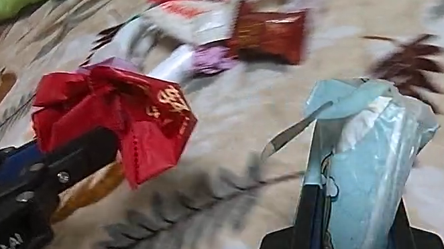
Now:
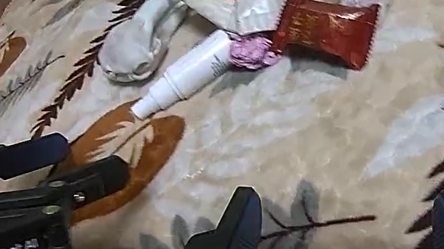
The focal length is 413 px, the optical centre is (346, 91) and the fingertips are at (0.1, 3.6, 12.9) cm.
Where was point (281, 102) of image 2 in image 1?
[236, 96]
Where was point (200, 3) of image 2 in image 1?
[166, 24]
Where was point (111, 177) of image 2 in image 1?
[94, 151]
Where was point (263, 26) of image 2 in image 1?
[219, 36]
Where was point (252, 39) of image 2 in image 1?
[210, 48]
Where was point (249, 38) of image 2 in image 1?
[207, 47]
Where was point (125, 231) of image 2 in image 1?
[112, 211]
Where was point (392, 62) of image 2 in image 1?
[324, 55]
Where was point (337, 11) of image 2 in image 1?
[276, 17]
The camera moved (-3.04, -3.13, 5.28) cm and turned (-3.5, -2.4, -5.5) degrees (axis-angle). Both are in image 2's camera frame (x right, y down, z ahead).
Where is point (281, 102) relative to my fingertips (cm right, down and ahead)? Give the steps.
Match in image 1: (236, 96)
Lens distortion: small
Without the rotation = (236, 96) rotated by (3.5, 2.4, 5.5) degrees = (255, 61)
Shift in y = 61 - 102 = -41 px
Pixels from centre = 61 - 91 = -30 px
Depth = (focal length * move down - pixels from centre * move ahead) / shift = (413 * (-3.13) - (-30) * 5.28) / (-41) = (-1292.69 - (-158.4)) / (-41) = -1134.29 / (-41) = 27.7 cm
Right of the camera = (x - centre x) * depth / focal length = (281 - 346) * 27.7 / 413 = -4.4 cm
Down from the camera = (y - centre y) * depth / focal length = (102 - 91) * 27.7 / 413 = 0.7 cm
Offset = (right, down, depth) - fingertips = (-4.4, 0.7, 27.7) - (0.1, 3.6, 12.9) = (-4.5, -2.9, 14.8) cm
Would the fingertips close on that exact spot? no
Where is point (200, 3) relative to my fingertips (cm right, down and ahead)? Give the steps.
Match in image 1: (166, 24)
Lens distortion: too large to triangulate
Depth by eye: about 31.5 cm
Right of the camera: about -11.9 cm
Down from the camera: about -7.2 cm
Offset = (right, down, depth) - fingertips = (-11.9, -7.2, 31.5) - (0.1, 3.6, 12.9) = (-12.0, -10.8, 18.6) cm
Would the fingertips close on that exact spot? no
